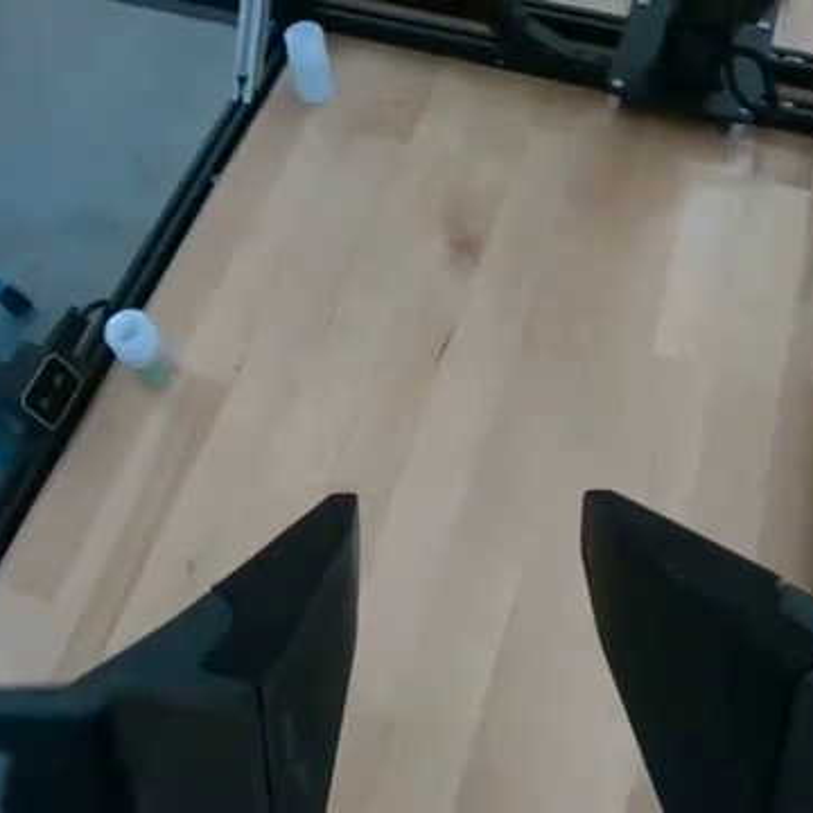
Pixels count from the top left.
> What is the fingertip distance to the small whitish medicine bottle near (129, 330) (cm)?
around 44.0 centimeters
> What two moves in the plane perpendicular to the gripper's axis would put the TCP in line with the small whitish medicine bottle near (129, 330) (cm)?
20.0 centimeters left, 7.5 centimeters down
